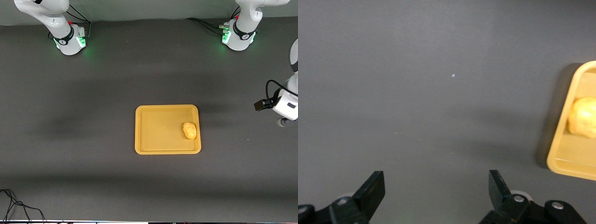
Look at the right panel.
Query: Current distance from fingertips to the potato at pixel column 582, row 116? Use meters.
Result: 0.364 m.
